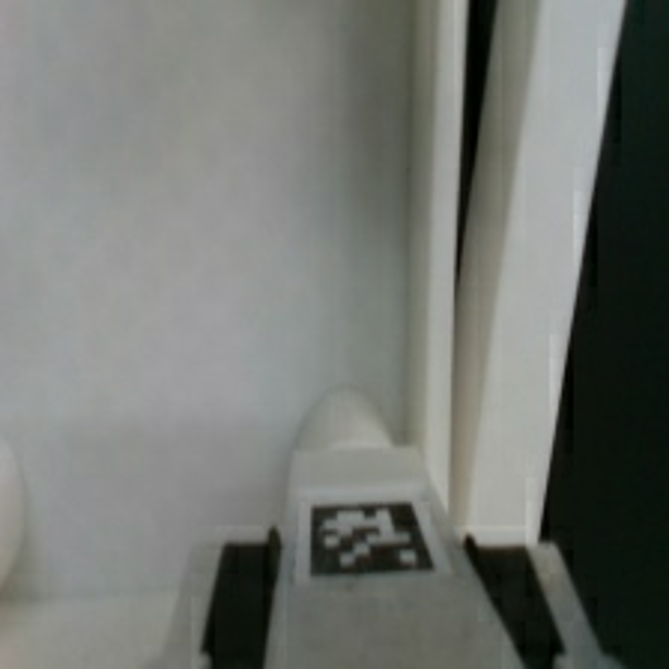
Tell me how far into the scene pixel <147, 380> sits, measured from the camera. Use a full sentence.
The estimated depth of pixel <147, 380> from the camera is 0.145 m.
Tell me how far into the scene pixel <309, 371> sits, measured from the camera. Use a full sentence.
The estimated depth of pixel <309, 371> from the camera is 0.147 m.
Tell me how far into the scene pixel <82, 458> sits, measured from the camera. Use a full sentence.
The estimated depth of pixel <82, 458> from the camera is 0.146 m.
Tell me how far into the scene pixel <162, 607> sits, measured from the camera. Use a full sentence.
The estimated depth of pixel <162, 607> from the camera is 0.151 m.
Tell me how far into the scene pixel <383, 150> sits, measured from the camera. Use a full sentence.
The estimated depth of pixel <383, 150> from the camera is 0.140 m.
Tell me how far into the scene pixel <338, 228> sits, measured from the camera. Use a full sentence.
The estimated depth of pixel <338, 228> from the camera is 0.142 m.
